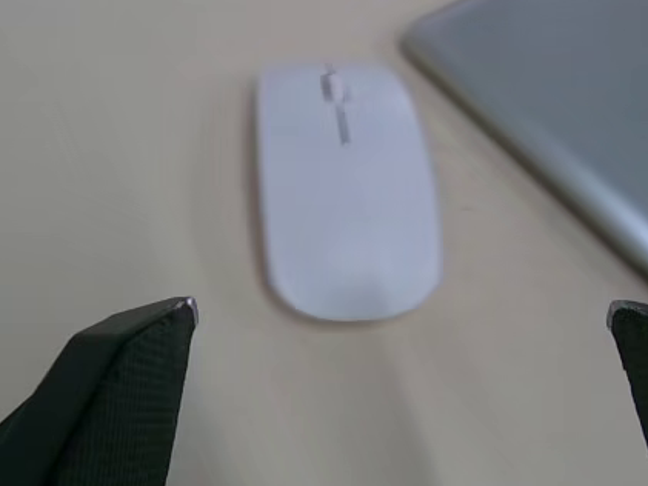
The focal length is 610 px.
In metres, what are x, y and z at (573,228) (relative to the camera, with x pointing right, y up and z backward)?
(0.092, 0.005, -0.221)

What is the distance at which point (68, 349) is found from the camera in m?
0.075

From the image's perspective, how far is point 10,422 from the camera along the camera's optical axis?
0.212ft

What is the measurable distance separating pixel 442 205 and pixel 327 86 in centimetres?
6.2

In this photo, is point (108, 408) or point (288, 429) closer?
point (108, 408)

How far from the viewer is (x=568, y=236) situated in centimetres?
21.9

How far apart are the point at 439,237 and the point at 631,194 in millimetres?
84

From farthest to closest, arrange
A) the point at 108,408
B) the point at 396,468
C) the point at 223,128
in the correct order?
the point at 223,128
the point at 396,468
the point at 108,408

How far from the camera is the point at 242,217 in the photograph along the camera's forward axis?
210 millimetres

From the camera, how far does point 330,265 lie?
0.190 meters

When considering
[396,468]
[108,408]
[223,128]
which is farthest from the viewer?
[223,128]

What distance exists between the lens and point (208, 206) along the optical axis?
0.211 metres

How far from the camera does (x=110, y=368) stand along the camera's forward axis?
0.232ft

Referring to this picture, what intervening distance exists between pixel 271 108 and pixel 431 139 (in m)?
0.067

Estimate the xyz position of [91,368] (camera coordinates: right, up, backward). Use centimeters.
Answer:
(-2.7, -1.5, -7.1)

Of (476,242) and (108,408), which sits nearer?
(108,408)

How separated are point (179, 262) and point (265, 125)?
2.24 inches

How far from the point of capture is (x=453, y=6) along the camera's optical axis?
28.3cm

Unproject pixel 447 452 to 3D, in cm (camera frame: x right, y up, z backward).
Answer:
(3.4, -5.9, -16.6)

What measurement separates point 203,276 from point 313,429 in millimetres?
61

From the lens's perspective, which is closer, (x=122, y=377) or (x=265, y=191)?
(x=122, y=377)

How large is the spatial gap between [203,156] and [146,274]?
5.3 centimetres

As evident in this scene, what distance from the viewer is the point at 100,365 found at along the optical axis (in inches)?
2.79
